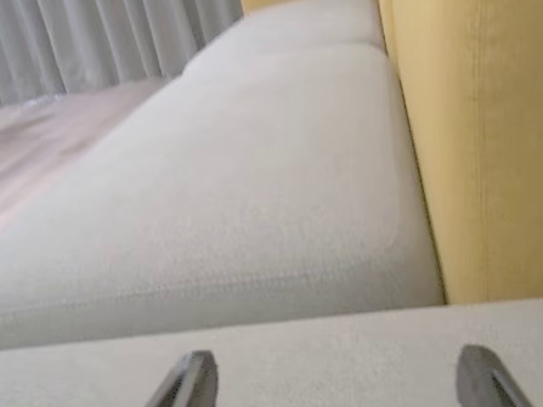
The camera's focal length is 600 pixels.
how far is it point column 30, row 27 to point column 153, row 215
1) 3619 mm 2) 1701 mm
1
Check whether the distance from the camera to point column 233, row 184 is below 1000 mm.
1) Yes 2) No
1
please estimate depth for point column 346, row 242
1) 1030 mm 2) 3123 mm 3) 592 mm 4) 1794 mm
3
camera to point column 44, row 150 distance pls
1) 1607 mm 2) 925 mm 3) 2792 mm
3
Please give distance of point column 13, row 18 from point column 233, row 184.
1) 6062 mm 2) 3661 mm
2
